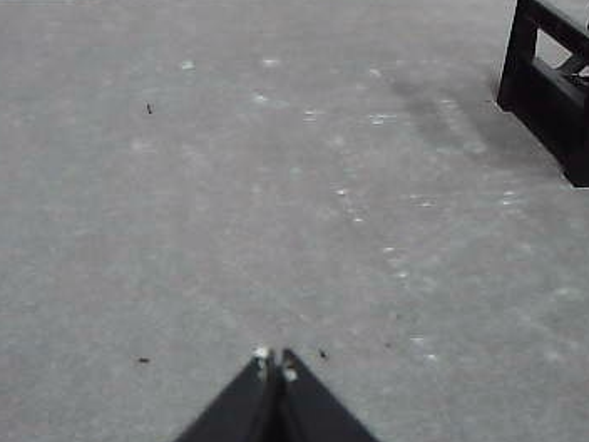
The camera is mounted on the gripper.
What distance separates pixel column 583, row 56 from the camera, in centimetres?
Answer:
43.5 centimetres
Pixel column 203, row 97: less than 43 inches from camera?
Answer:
yes
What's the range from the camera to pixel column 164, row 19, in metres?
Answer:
0.679 metres
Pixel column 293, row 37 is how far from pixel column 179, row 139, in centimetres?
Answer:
21.4 centimetres
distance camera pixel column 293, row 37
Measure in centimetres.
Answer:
64.9 centimetres
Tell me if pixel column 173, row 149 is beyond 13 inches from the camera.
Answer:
yes
